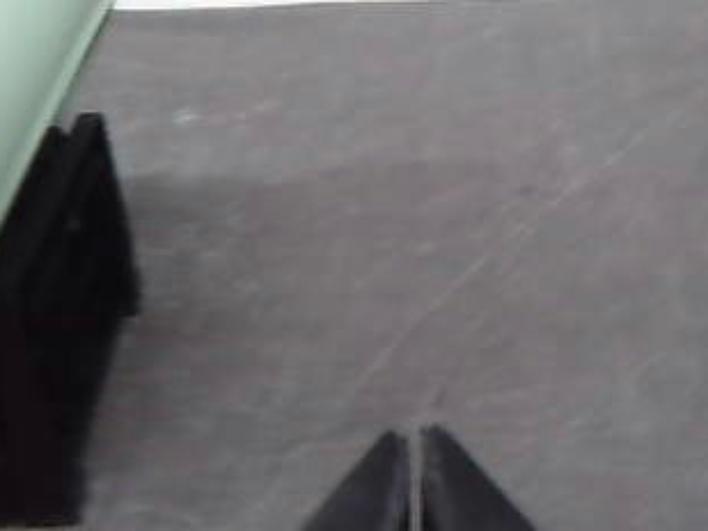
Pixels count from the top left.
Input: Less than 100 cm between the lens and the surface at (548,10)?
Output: Yes.
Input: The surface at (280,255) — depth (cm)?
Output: It's about 42.5 cm away.
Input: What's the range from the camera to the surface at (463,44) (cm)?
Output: Roughly 62.4 cm.
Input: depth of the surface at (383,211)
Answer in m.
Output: About 0.449 m.
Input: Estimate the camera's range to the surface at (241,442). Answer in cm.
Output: Close to 33.0 cm.
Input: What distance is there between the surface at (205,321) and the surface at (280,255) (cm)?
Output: Just about 5.1 cm.
